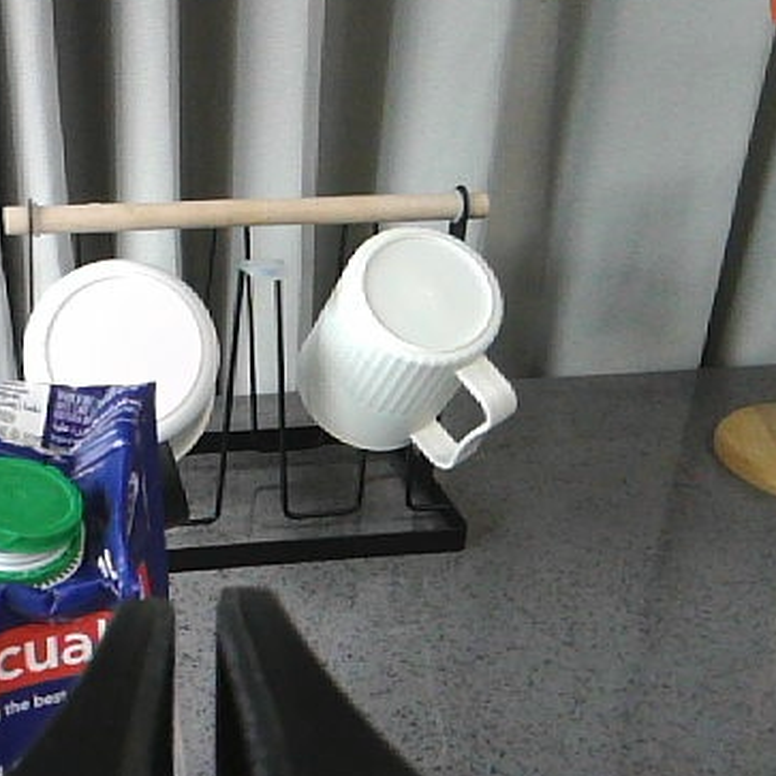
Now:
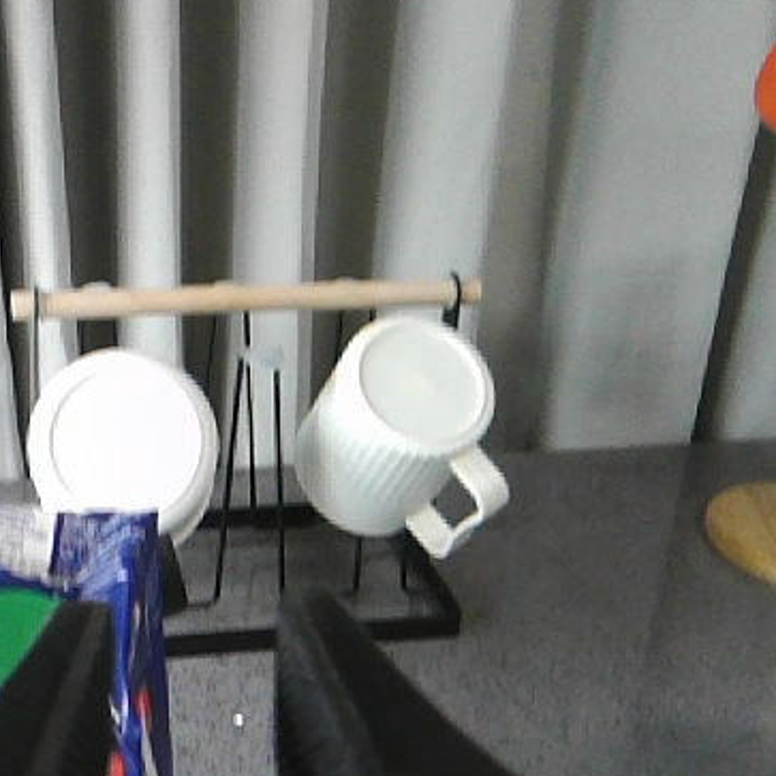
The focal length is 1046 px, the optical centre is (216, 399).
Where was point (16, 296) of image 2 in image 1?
[9, 211]
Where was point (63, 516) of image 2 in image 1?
[56, 389]
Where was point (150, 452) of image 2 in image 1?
[149, 357]
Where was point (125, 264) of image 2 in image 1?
[122, 182]
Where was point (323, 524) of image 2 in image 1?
[326, 444]
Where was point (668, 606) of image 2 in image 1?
[675, 522]
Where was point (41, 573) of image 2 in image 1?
[34, 444]
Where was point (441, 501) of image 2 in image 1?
[447, 413]
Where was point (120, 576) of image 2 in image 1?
[116, 444]
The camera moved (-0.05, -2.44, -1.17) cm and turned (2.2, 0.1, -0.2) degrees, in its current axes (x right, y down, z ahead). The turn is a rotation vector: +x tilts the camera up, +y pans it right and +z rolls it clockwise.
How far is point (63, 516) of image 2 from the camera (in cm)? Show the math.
Match in image 1: (56, 389)
Lens distortion: small
Corrected for the turn = (56, 389) rotated by (-2.2, -0.1, 0.2) degrees = (54, 429)
Disparity in y = 429 - 516 = -87 px
Pixels from centre = 429 - 399 = 30 px
Depth = (focal length * move down - pixels from centre * move ahead) / disparity = (1046 * (-2.44) - 30 * (-1.17)) / (-87) = (-2552.24 - (-35.1)) / (-87) = -2517.14 / (-87) = 28.9 cm
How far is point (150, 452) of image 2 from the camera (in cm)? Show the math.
Match in image 1: (149, 357)
Lens distortion: small
Corrected for the turn = (149, 357) rotated by (-2.2, -0.1, 0.2) degrees = (147, 397)
Disparity in y = 397 - 452 = -55 px
Pixels from centre = 397 - 399 = -2 px
Depth = (focal length * move down - pixels from centre * move ahead) / disparity = (1046 * (-2.44) - (-2) * (-1.17)) / (-55) = (-2552.24 - 2.34) / (-55) = -2554.58 / (-55) = 46.4 cm
